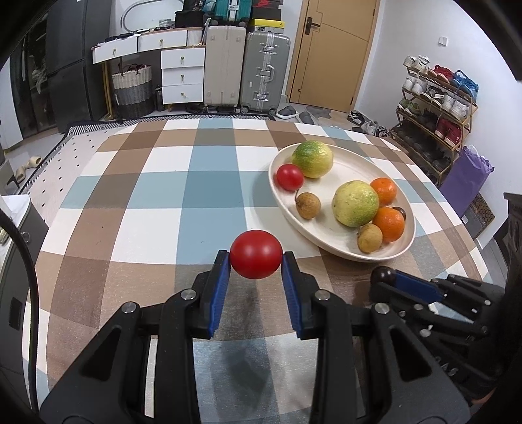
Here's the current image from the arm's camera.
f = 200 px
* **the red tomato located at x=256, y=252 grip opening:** 3 centimetres.
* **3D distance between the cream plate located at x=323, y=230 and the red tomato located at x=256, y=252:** 11 centimetres.
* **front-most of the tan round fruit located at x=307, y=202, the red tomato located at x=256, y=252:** The red tomato.
